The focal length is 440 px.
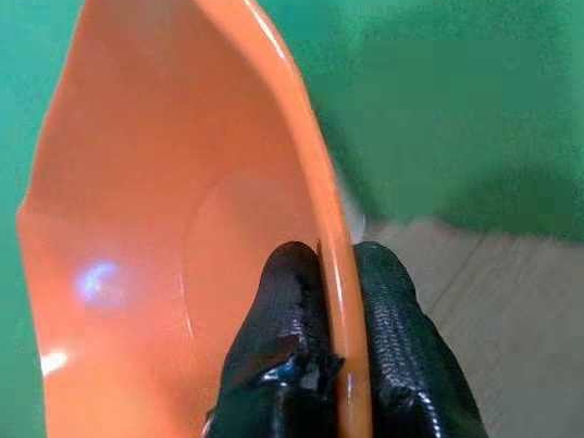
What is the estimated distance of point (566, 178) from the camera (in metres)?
0.26

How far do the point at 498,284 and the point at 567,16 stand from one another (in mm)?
178

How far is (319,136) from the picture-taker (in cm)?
7.0

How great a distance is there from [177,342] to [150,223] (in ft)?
0.17

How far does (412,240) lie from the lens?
392 millimetres

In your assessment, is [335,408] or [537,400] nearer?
[335,408]

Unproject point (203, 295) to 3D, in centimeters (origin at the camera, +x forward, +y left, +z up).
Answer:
(17.0, 3.4, -2.9)

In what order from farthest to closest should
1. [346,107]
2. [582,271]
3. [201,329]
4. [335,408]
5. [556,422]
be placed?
[346,107]
[582,271]
[556,422]
[201,329]
[335,408]

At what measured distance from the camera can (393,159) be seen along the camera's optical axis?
356 mm

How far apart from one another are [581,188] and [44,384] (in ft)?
1.00

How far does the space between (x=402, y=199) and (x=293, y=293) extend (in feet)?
1.07

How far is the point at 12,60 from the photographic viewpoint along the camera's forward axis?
1.144 feet

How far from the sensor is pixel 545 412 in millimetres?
230

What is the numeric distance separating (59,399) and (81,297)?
4.5cm

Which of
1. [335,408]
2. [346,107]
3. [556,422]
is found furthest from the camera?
[346,107]

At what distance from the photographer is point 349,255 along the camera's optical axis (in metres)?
0.07

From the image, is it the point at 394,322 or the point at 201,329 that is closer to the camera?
the point at 394,322

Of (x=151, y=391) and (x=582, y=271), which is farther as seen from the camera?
(x=582, y=271)

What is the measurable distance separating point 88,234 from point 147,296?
3.7cm

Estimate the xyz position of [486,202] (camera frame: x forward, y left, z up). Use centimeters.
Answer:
(31.6, -14.0, 1.2)

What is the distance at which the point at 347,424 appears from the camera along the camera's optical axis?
6.0 cm

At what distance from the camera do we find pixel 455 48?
0.26m

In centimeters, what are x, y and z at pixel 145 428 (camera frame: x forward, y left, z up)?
(18.5, 6.2, -8.9)
